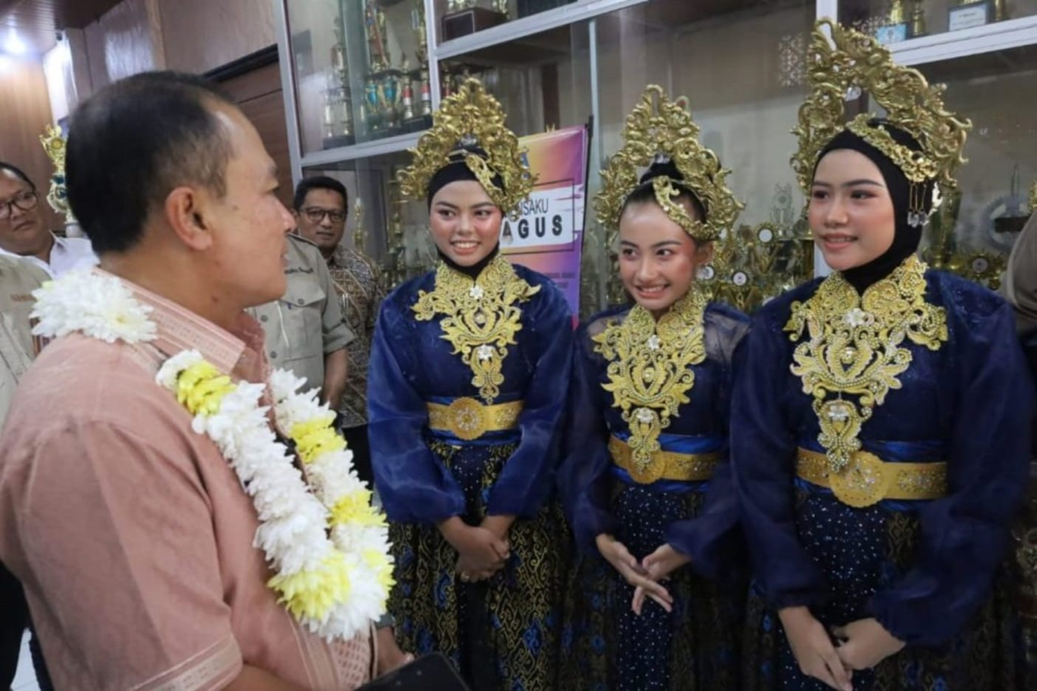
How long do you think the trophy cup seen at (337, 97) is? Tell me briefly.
Around 0.47m long.
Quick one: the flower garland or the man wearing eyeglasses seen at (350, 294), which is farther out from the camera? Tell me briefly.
Probably the man wearing eyeglasses.
